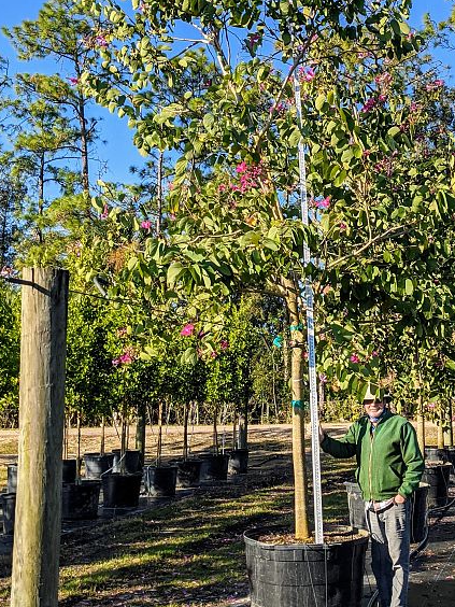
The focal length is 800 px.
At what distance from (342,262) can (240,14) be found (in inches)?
74.0

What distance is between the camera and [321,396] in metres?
10.5

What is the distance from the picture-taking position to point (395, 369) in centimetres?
909

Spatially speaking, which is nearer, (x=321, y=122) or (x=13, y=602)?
(x=13, y=602)

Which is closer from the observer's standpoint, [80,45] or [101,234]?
[101,234]

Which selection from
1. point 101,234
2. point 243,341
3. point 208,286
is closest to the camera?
point 208,286

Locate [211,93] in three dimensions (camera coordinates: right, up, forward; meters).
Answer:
(-0.12, 1.49, 5.61)

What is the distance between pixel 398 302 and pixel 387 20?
1879 millimetres

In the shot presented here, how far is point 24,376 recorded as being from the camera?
3381mm

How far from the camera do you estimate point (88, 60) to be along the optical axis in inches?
930

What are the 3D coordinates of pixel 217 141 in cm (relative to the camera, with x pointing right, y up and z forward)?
(-7, 112, 551)

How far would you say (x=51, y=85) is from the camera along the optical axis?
2536 centimetres

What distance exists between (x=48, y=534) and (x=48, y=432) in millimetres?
393

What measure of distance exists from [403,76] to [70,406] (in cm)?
960

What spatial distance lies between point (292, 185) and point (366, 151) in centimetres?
85

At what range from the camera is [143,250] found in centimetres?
574

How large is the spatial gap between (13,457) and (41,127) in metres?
10.8

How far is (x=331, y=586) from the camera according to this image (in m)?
5.88

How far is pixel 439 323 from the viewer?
18.8ft

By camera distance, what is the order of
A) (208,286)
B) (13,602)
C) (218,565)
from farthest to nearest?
1. (218,565)
2. (208,286)
3. (13,602)

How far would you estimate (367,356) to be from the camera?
5201mm

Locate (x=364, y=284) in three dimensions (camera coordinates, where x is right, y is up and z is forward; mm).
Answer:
(956, 133, 5580)

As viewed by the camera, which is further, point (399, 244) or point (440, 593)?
point (440, 593)
